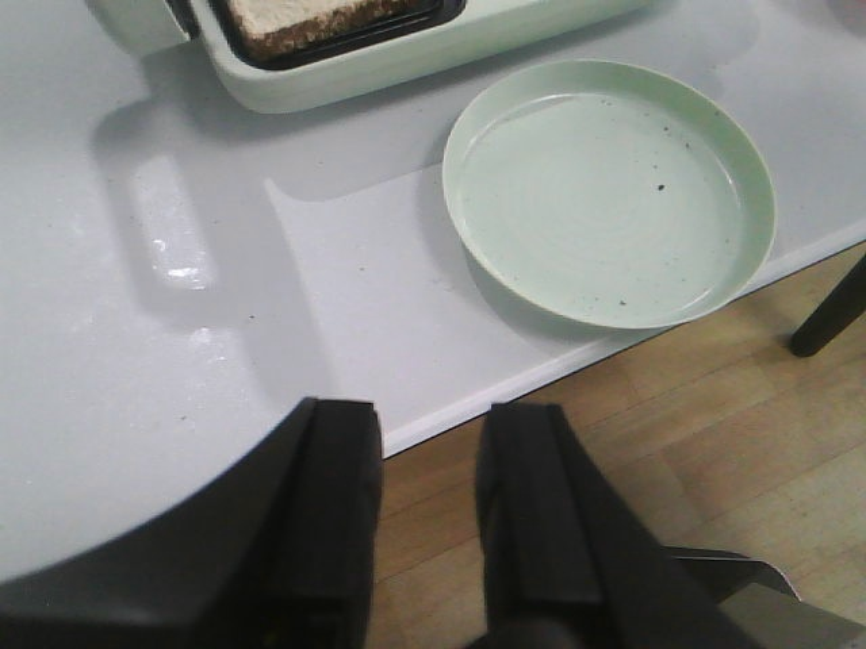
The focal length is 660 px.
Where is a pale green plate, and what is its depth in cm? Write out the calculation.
Pixel: (609, 192)
Endpoints: (444, 161), (775, 227)
Apparent size = sqrt((775 - 444)**2 + (227 - 161)**2) = 338 px
Physical size ~ 18.2 cm
Depth = focal length * physical size / apparent size = 660 * 18.2 / 338 = 35.5 cm
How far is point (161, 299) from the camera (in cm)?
34.5
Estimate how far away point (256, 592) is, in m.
0.071
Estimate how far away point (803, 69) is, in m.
0.442
